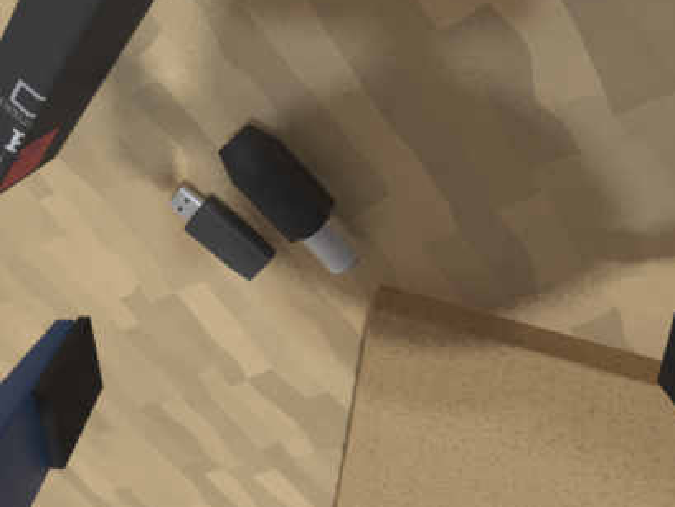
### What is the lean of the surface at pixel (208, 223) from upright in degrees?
88 deg

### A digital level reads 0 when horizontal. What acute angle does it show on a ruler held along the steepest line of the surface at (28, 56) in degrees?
0 deg

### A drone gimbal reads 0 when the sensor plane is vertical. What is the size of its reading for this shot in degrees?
51 deg

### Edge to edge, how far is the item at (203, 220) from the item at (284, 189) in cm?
1.2 cm

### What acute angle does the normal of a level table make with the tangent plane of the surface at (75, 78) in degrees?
0 deg

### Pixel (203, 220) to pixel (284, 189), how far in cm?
3.2 cm

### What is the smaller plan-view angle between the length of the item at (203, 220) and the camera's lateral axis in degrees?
39 deg

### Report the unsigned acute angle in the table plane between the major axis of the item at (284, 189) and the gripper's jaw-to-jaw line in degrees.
46 deg

